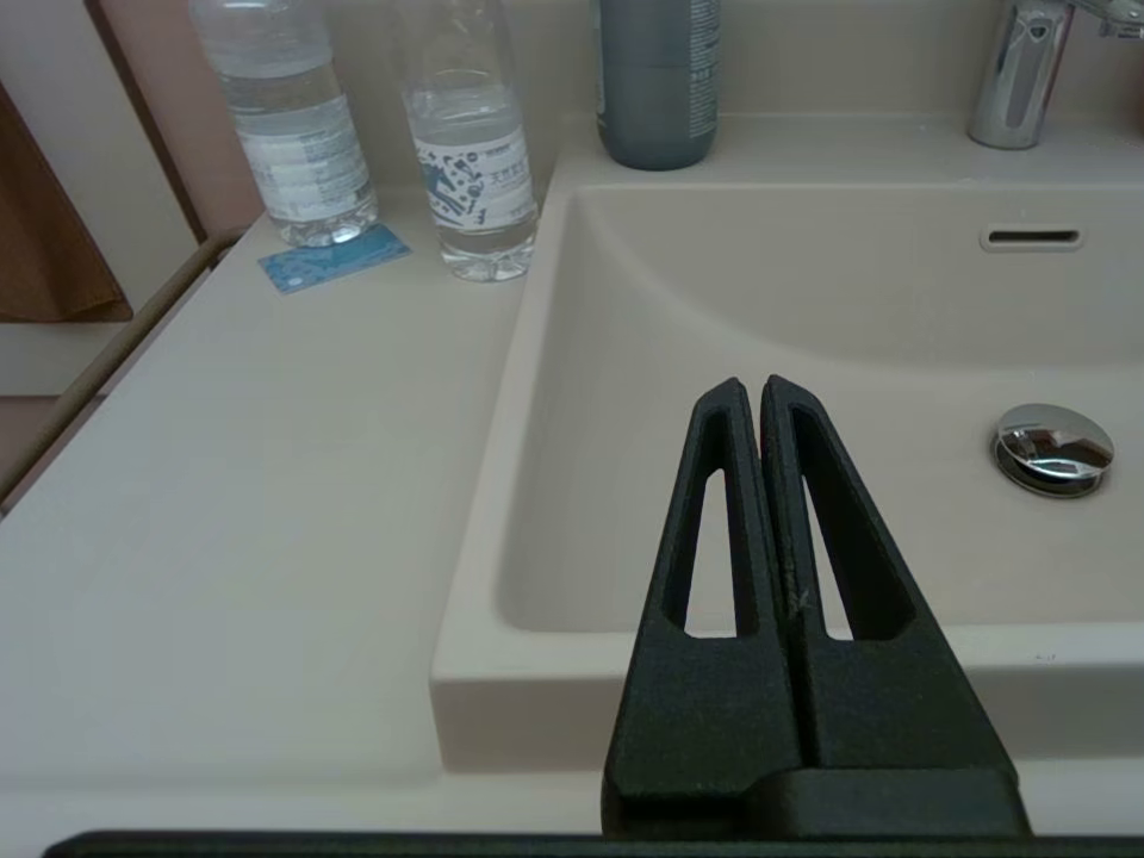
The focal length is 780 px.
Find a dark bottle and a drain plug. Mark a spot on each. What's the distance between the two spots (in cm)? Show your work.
Dark bottle: pixel (681, 81), depth ≈ 44.1 cm
Drain plug: pixel (1051, 451), depth ≈ 44.6 cm
Offset in the image plane ≈ 30.1 cm
Depth offset = 44.6 - 44.1 = 0.5 cm
Total distance = √(offset in the image plane² + depth offset²) = √(30.1² + 0.5²) = 30.1 cm
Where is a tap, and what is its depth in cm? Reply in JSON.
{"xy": [1020, 111], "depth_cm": 48.3}
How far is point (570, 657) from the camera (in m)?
0.217
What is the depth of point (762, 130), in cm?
51.8
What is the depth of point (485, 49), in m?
0.404
